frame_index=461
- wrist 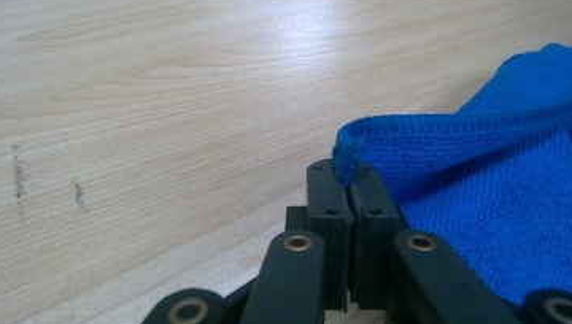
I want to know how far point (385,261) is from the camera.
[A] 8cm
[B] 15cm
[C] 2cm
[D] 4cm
[A] 8cm
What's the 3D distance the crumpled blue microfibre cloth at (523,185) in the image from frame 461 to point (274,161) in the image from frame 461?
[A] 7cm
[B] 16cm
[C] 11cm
[C] 11cm
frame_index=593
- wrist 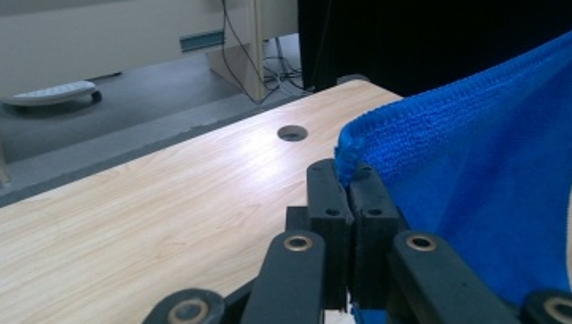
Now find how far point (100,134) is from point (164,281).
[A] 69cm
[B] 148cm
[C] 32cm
[B] 148cm
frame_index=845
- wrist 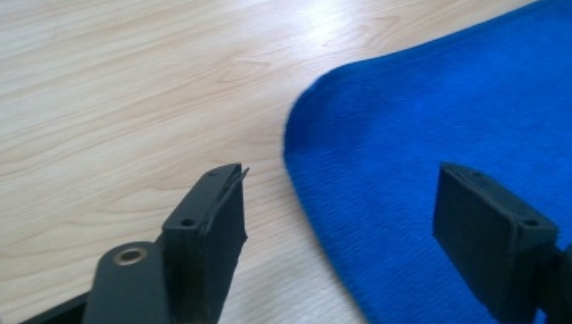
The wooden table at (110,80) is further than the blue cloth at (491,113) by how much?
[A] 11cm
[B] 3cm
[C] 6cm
[B] 3cm
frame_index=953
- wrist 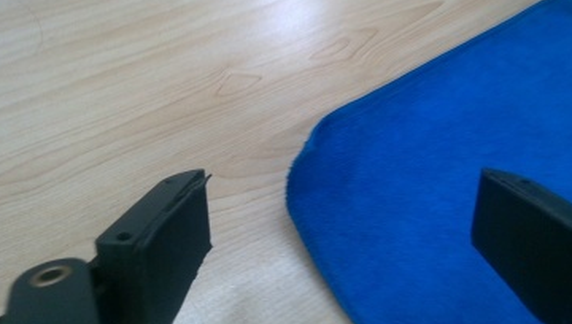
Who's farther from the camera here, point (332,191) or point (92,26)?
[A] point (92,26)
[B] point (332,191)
[A] point (92,26)
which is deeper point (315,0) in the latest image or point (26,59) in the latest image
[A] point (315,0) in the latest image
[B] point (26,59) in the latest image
[A] point (315,0) in the latest image
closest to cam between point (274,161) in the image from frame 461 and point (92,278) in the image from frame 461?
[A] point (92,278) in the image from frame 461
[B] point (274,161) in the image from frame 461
[A] point (92,278) in the image from frame 461
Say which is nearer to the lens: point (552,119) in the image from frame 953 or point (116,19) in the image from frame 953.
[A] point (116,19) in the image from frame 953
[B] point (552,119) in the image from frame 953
[B] point (552,119) in the image from frame 953
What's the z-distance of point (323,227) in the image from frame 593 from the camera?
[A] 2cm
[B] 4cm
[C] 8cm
[C] 8cm
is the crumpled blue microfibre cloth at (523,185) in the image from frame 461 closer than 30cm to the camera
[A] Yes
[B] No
[A] Yes
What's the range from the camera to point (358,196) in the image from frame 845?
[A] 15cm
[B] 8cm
[A] 15cm
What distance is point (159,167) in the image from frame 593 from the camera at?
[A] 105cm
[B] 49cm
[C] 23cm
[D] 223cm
[B] 49cm
